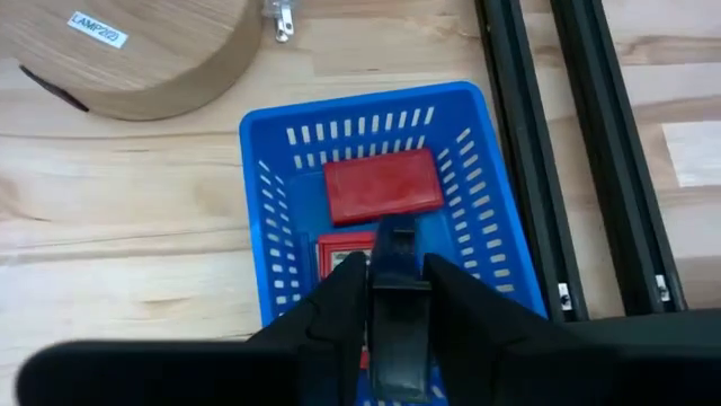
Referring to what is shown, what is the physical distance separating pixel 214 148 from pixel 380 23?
14.2 cm

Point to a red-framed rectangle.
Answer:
(343,254)

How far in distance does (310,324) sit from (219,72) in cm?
19.2

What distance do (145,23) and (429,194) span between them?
7.29 inches

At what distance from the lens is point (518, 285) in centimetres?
16.3

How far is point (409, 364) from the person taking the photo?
0.081 meters

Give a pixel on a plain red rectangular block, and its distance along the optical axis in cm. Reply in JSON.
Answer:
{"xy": [383, 185], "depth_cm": 20.6}

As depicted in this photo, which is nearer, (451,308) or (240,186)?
(451,308)

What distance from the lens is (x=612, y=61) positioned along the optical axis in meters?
0.234

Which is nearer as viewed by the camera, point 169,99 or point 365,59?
point 169,99

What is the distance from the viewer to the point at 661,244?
205mm

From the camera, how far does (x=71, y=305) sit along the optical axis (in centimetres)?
19.7

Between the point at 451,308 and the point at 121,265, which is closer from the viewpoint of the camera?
the point at 451,308

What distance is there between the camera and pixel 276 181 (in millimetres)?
197

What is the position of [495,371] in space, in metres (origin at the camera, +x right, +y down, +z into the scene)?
(0.023, 0.029, 0.063)

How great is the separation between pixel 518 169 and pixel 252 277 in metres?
0.166

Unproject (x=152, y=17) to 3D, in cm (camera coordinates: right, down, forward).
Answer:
(-11.7, -10.5, 20.4)

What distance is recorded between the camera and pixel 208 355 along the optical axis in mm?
35

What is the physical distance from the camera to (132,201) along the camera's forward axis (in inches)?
8.37
